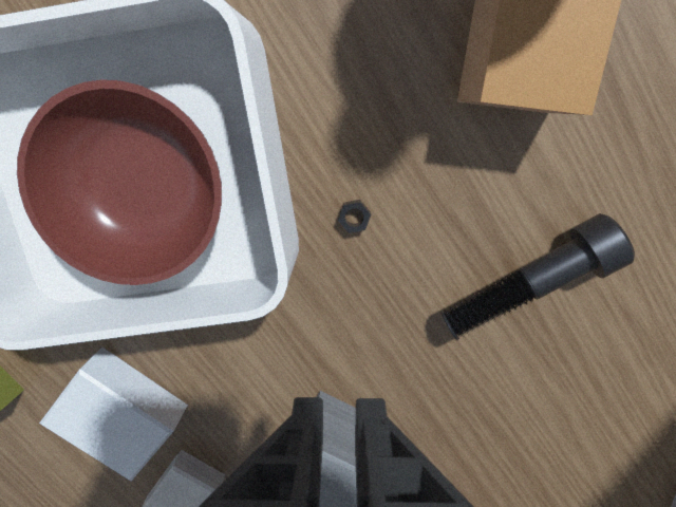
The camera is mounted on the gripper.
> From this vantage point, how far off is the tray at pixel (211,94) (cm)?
Roughly 20.8 cm from the viewpoint.
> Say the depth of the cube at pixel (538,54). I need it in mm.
167 mm or so.
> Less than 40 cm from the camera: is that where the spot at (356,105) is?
yes
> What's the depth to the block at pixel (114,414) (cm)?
It's 22.9 cm away.
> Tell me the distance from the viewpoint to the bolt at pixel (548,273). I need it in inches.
8.3 in from the camera.
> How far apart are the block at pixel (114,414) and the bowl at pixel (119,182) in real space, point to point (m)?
My estimate is 0.106 m.
